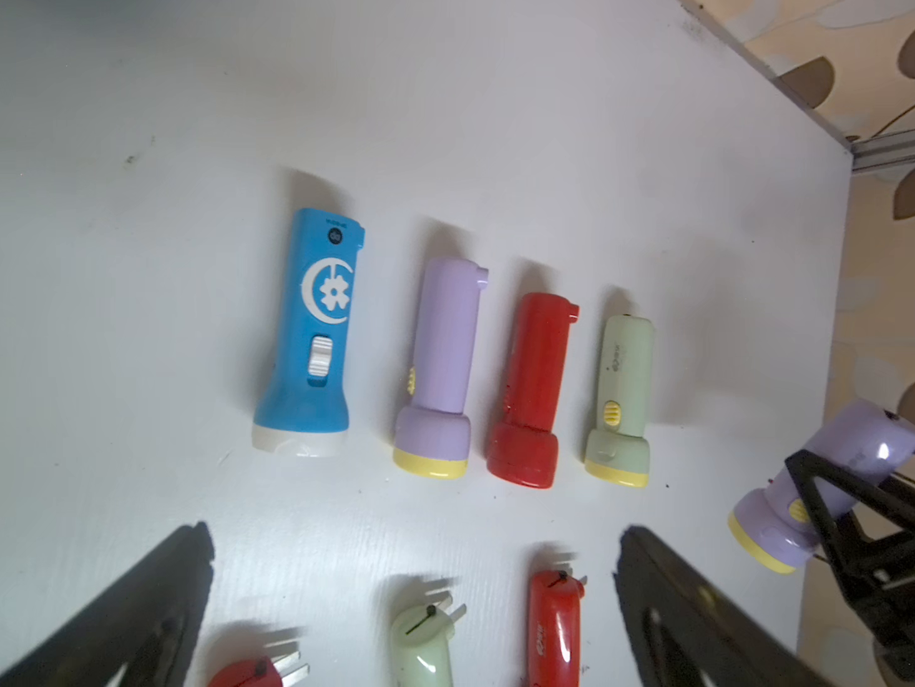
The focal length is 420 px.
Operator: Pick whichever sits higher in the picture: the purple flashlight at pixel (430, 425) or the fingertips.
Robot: The purple flashlight at pixel (430, 425)
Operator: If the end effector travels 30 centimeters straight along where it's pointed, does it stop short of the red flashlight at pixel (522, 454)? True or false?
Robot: False
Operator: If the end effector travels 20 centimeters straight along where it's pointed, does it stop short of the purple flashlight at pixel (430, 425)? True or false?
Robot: False
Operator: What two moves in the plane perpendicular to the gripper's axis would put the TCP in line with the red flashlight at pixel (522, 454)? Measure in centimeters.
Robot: Right by 7.0 centimeters, down by 11.1 centimeters
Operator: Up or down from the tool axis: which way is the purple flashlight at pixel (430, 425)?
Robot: Down
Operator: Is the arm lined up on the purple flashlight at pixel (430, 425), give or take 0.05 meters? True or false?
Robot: False
